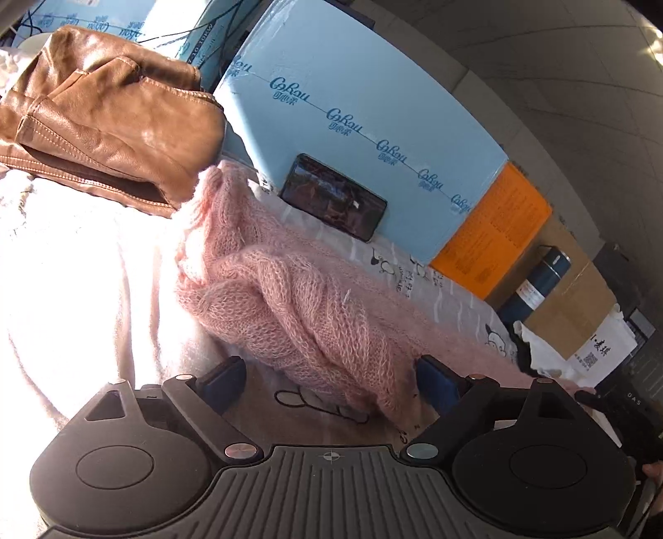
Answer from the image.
From this vantage point, how far off is the brown leather jacket @ (107, 112)? Measure in centimeters. Answer in JSON.
Answer:
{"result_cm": 18.4}
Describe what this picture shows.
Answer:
A black two-jawed gripper is closing around a fuzzy pink knitted item on a bed-like surface, with a brown leather item, a phone and several boxes behind it.
Judging from the image, how far is the brown leather jacket @ (107, 112) from the pale overexposed garment @ (83, 269)? Measure in centimeters. Answer in JSON.
Answer:
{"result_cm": 16.4}
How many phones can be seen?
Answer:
There is one phone.
How much distance separates the camera from the light blue carton @ (356, 104)? Measure in centimeters. Answer in JSON.
Answer:
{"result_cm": 36.4}
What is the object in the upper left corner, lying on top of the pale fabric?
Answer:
It is a brown leather item with visible stitching, which looks like a jacket.
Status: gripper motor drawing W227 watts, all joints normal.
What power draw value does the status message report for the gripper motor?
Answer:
The gripper motor is reported as drawing W227 watts.
What is the distance between the camera and the phone @ (332, 197)? Measure in centimeters. Answer in JSON.
Answer:
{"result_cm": 42.1}
